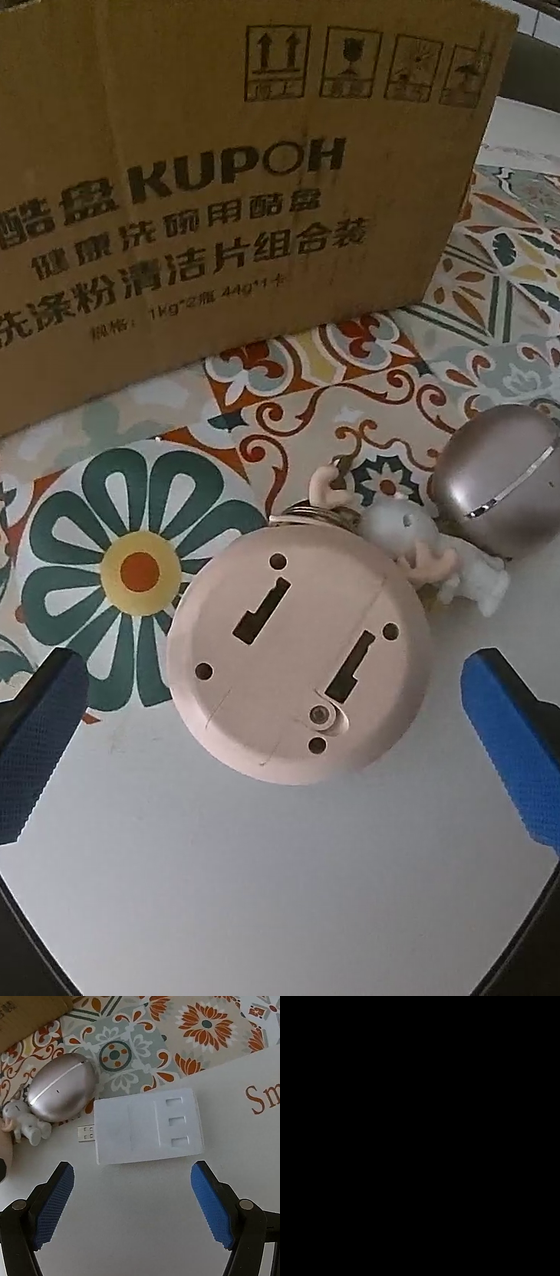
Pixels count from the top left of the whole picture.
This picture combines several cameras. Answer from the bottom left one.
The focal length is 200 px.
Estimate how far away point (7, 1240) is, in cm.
5.0
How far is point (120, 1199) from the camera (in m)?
0.141
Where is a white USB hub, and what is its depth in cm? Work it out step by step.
Location: (149, 1128)
Edge pixels: (94, 1133), (200, 1120)
Size in the image = sqrt((200 - 94)^2 + (1133 - 1120)^2) = 107 px
Actual size: about 7.5 cm
Depth = focal length * actual size / size in the image = 200 * 7.5 / 107 = 14.0 cm
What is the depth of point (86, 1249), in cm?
13.5
